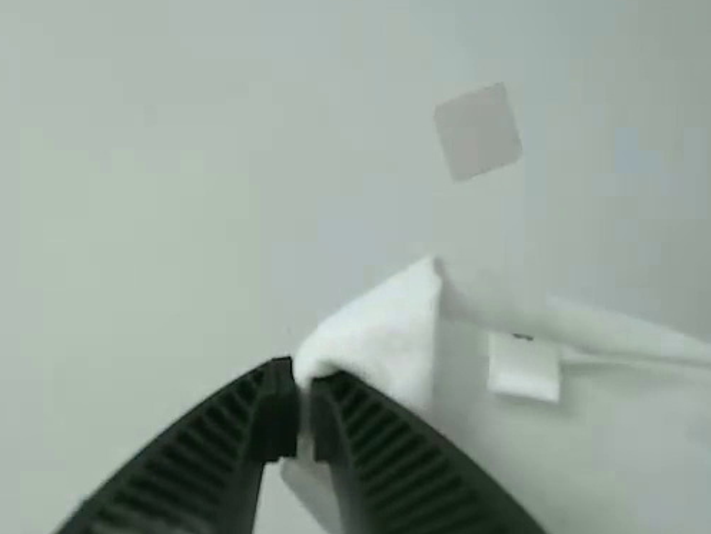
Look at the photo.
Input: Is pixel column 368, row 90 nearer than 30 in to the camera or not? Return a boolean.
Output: true
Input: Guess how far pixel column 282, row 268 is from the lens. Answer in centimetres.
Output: 43.5 cm
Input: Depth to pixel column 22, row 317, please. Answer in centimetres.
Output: 42.1 cm
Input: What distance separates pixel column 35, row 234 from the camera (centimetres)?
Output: 41.1 cm
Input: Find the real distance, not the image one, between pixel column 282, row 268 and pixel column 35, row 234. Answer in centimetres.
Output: 16.0 cm
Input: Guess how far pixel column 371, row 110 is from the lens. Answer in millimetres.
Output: 431 mm
